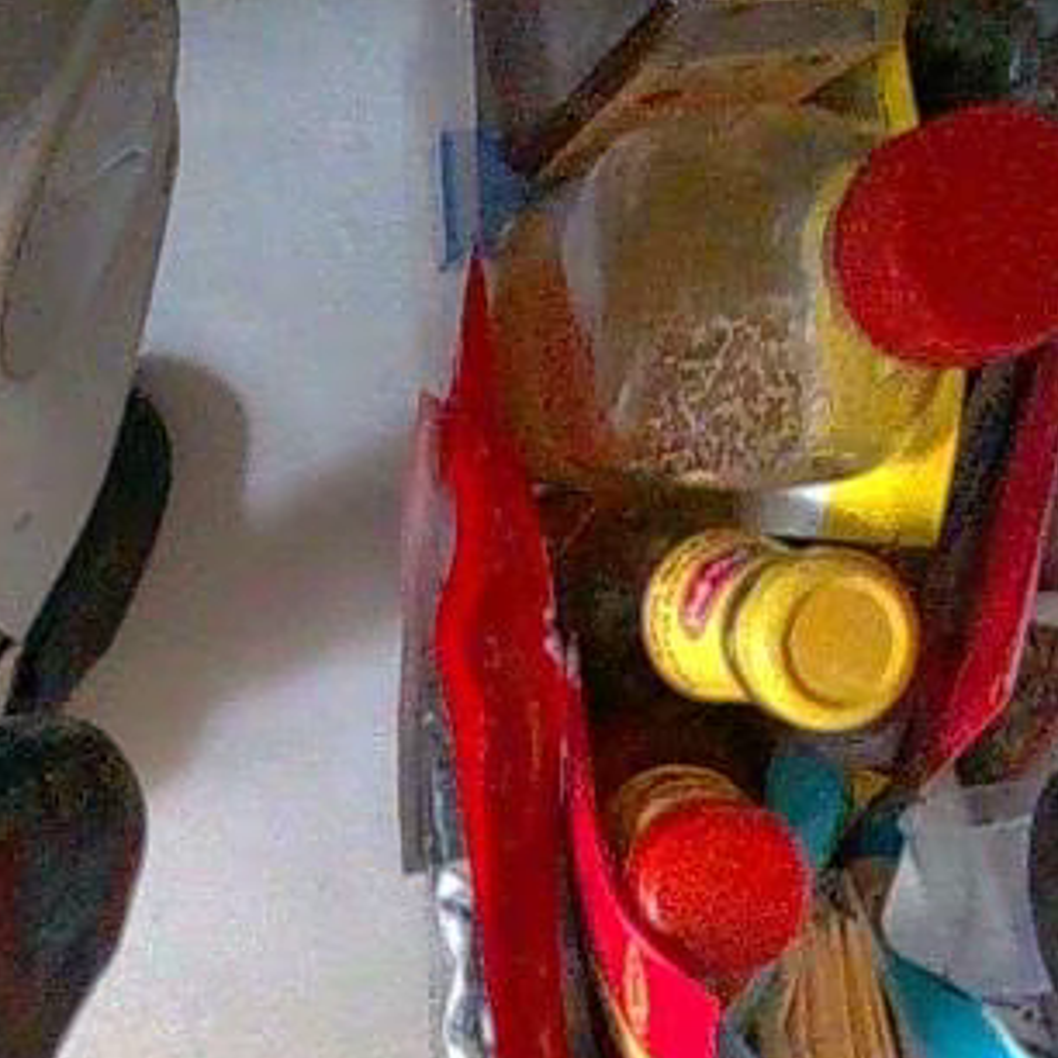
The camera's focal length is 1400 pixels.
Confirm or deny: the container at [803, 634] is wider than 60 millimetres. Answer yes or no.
no
